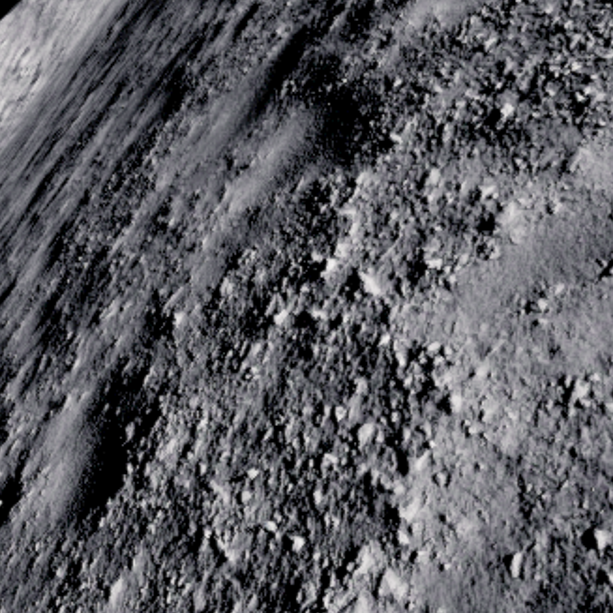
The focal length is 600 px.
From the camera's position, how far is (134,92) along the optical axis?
9.12 meters

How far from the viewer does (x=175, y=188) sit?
15.8 ft

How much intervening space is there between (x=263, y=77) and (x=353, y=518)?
422cm

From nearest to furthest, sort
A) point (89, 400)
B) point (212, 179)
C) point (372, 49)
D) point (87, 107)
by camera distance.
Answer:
point (89, 400)
point (372, 49)
point (212, 179)
point (87, 107)

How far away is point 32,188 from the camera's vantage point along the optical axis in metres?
10.5

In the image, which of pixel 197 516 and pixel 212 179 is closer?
pixel 197 516

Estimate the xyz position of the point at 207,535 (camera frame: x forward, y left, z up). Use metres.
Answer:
(1.98, 0.35, -0.80)

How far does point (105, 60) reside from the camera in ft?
49.8

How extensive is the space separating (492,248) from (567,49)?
3.29 feet

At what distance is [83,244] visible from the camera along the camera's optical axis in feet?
18.7

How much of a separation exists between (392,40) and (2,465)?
3.51 metres

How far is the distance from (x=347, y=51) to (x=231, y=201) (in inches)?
50.0

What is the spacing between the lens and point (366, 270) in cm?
242

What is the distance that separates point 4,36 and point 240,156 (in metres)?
36.9

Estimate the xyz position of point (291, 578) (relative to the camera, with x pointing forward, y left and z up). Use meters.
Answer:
(1.65, 0.05, -0.79)

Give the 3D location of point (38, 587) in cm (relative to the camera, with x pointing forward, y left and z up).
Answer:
(242, 118, -124)

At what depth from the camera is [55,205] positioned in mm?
8002

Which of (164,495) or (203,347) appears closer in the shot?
(164,495)

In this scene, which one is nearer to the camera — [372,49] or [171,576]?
[171,576]

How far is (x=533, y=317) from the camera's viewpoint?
1.76 m

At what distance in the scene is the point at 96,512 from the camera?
2.51 m

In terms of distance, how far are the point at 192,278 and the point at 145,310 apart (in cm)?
41

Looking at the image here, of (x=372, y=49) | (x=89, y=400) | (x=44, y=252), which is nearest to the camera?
(x=89, y=400)
